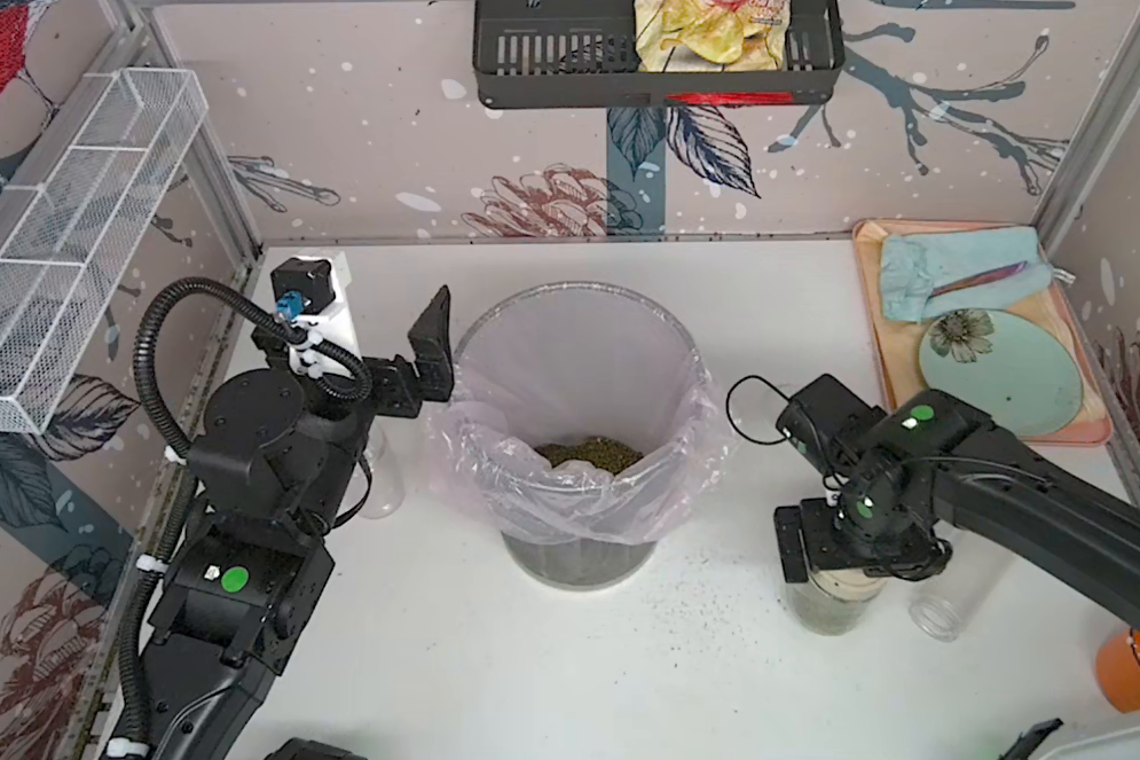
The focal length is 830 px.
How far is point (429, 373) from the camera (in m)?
0.612
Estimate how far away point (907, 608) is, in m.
0.875
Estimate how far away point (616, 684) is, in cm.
83.9
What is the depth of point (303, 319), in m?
0.546
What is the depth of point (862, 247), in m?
1.230
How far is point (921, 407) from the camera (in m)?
0.602
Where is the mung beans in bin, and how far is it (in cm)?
(603, 453), 99.0 cm
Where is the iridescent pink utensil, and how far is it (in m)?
(946, 288), 1.167 m
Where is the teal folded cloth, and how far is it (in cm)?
(929, 274), 118.7 cm
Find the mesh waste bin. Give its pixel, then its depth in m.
(573, 564), 0.847 m
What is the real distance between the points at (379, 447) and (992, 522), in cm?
60.4
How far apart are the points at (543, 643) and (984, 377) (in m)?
0.641
